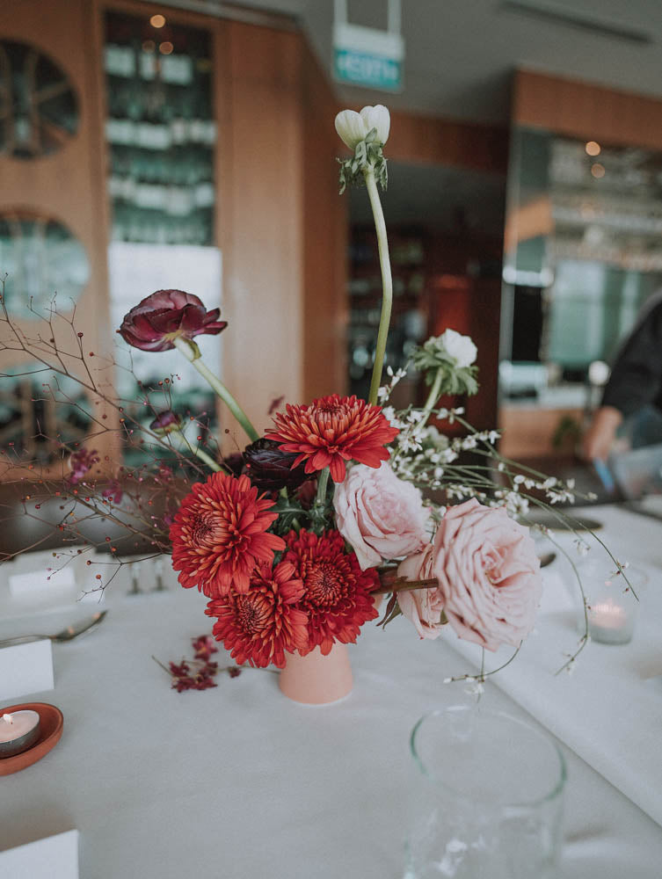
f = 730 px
depth check: point [170, 751] beyond the white place card at [40, 581]? (Y/N)
Answer:
N
Seen from the camera, which is farther off, the green flower stem at [384, 283] or the pink rose at [481, 575]?
Answer:
Probably the green flower stem.
Between the white place card at [40, 581] and point [370, 483], how far is it?
Answer:
roughly 452 mm
Depth of point [76, 755] from the viewer?
Answer:
Close to 549 mm.
What's the distance between the pink rose at [481, 575] and the green flower stem at [384, 283]?
Answer:
approx 246 mm
